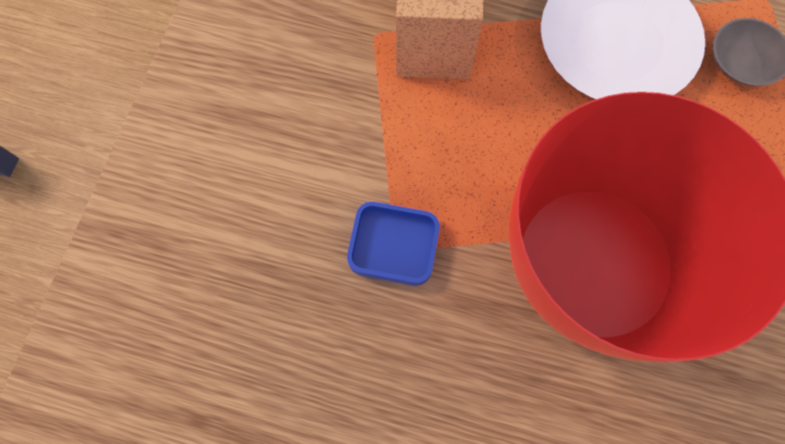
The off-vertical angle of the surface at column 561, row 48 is 67°.
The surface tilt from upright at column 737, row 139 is 1°.
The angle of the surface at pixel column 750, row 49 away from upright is 88°.
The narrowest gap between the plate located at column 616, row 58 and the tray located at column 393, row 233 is 22.8cm.
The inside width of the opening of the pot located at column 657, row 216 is 23.2cm.
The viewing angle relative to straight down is 17°.
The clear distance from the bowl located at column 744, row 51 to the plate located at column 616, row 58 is 0.9cm.
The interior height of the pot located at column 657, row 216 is 16.5cm.
